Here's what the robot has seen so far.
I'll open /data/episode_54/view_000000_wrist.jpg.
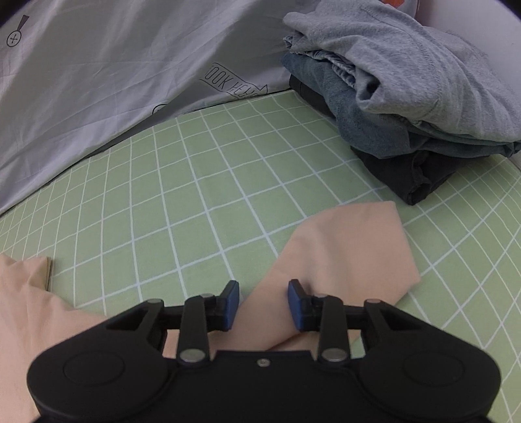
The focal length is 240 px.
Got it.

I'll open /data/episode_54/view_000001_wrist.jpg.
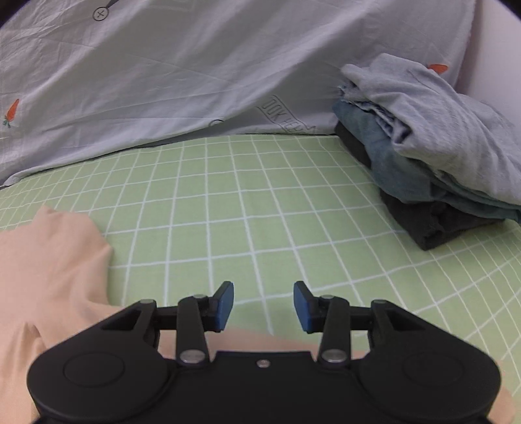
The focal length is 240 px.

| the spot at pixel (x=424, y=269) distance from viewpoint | 20.4 cm. |
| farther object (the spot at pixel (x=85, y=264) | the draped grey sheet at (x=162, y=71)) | The draped grey sheet at (x=162, y=71). |
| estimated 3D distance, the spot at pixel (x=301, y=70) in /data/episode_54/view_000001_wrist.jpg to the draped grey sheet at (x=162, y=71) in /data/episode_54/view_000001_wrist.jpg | 22.2 cm. |
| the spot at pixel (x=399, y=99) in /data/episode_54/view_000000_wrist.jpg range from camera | 10.9 cm. |
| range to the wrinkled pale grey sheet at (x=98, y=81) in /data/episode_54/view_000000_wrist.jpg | 24.5 cm. |
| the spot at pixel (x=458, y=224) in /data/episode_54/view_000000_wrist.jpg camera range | 19.3 cm. |
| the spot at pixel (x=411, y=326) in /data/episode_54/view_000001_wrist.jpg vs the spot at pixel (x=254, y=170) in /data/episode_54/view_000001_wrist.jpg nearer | The spot at pixel (x=411, y=326) in /data/episode_54/view_000001_wrist.jpg. |
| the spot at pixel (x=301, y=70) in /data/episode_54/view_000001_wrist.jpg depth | 32.1 cm. |
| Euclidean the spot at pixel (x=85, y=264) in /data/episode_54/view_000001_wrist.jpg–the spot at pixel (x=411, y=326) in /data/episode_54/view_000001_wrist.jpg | 25.7 cm. |
